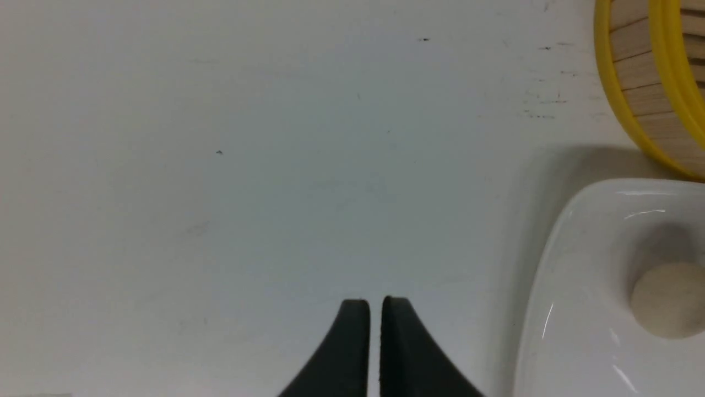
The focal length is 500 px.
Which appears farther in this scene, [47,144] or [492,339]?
[492,339]

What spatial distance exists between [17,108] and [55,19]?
0.056 meters

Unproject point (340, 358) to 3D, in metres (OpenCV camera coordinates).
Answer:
(-0.003, 0.027, 0.087)

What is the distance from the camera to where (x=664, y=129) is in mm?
299

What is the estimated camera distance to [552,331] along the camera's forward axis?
332 millimetres

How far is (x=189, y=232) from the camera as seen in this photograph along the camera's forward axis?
30.6 centimetres

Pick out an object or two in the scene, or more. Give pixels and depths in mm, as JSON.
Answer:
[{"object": "plate", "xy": [573, 331], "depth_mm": 333}]

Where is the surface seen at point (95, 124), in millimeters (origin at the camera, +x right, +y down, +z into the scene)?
(-153, -47, 294)

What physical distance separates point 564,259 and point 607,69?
0.124 m

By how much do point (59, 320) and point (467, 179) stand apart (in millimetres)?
267

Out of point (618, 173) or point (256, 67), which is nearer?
point (256, 67)

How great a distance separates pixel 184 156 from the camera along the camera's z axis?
0.302 m

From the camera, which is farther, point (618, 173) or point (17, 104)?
point (618, 173)

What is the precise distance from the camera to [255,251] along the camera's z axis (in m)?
0.311

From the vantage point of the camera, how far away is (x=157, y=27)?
0.964ft

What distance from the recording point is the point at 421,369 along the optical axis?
0.275 feet

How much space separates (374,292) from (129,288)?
0.496 feet

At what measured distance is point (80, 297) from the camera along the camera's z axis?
302mm
